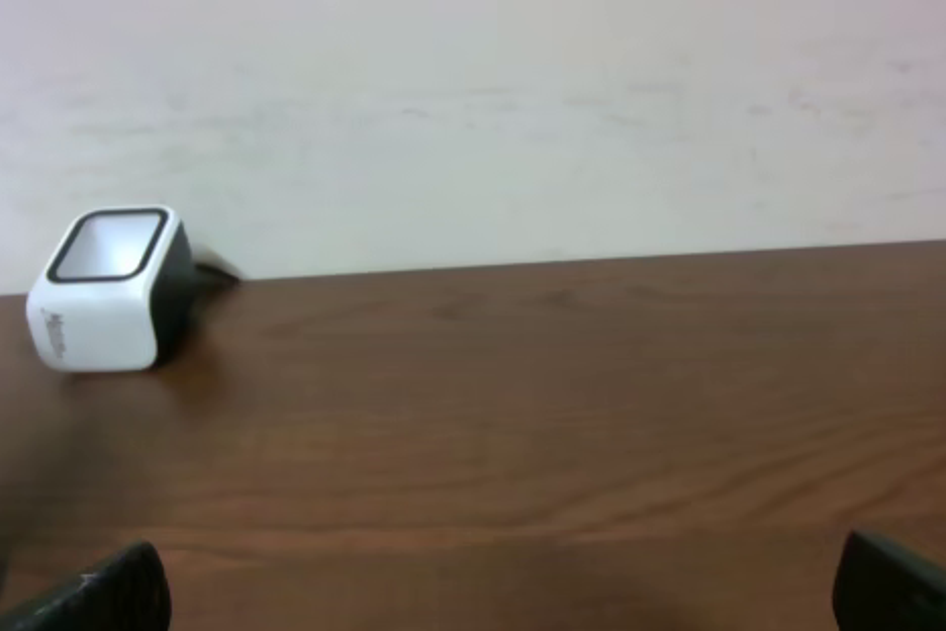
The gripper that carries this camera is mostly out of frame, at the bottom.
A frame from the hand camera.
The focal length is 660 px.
Query: Sideways, where's the scanner compared to the fingertips?
Result: For the scanner: 266mm to the left.
Query: If I'm looking through this camera, how far away is the scanner?
Result: Around 445mm.
